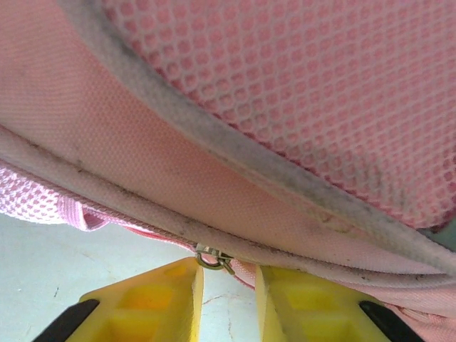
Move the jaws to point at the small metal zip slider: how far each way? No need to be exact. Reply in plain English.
Lining the jaws up with the small metal zip slider requires a translation of 0.00m to the left and 0.01m up.
